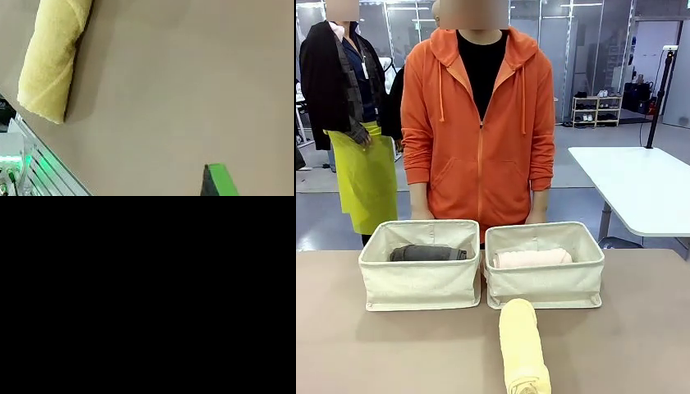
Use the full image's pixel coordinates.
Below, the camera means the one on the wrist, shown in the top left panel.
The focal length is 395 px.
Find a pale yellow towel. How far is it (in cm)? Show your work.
Location: (55, 50)
Endpoints: (30, 42), (75, 54)
Size in pixels = √((75 − 30)² + (54 − 42)²) = 47 px
True size ≈ 7.2 cm
Depth = focal length × true size ÷ size in pixels = 395 × 7.2 ÷ 47 = 60.5 cm
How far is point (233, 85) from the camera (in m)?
0.348
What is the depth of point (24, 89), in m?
0.603
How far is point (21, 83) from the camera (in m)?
0.614
